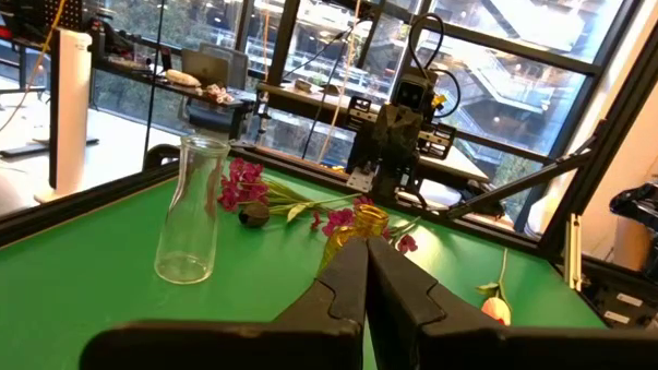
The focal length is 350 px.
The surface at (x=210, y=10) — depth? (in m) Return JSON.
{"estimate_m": 3.248}
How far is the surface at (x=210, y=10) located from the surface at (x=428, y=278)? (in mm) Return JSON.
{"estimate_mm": 3740}
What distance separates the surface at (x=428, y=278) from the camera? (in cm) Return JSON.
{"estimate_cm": 7.4}
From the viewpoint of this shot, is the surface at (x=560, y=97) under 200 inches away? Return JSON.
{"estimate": true}
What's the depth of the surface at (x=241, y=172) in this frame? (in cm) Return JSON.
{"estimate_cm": 58.9}
